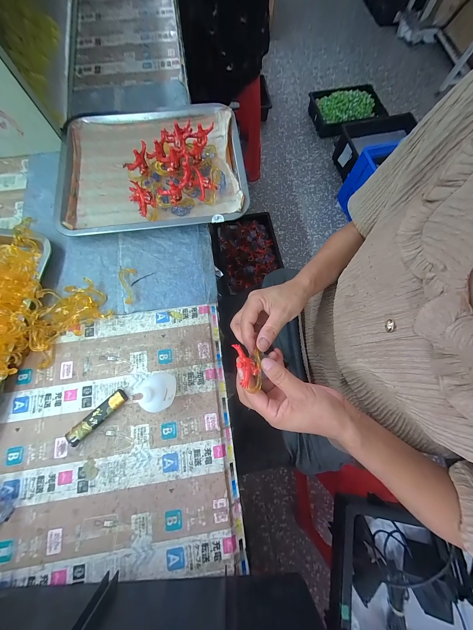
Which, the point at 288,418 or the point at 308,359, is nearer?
the point at 288,418

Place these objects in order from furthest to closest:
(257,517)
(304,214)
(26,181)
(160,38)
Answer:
1. (304,214)
2. (257,517)
3. (160,38)
4. (26,181)

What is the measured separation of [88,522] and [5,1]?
40.31 inches

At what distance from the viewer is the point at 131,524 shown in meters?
0.248

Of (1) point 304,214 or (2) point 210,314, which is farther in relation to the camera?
(1) point 304,214

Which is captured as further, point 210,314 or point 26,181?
point 26,181

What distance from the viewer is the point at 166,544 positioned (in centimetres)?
24.4

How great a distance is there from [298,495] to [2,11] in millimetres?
1655

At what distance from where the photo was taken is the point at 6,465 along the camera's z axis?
262 mm

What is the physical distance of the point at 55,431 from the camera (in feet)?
0.897

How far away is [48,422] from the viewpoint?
10.87 inches

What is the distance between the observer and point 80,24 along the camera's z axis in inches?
19.94

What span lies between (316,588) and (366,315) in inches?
45.40

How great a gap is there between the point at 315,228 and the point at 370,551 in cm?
124.1

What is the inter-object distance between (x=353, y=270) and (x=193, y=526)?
0.380m

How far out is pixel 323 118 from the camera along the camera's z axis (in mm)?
1268

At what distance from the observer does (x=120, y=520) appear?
0.817 feet

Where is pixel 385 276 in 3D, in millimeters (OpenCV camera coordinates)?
(174, -45, 246)

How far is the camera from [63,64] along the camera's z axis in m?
0.447

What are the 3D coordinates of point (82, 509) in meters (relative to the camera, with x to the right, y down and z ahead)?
(-0.183, 0.232, 0.251)

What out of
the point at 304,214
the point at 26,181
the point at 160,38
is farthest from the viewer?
the point at 304,214

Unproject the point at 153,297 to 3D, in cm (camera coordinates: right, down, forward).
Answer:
(-12.8, -2.7, 32.4)

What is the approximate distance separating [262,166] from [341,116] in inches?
22.36
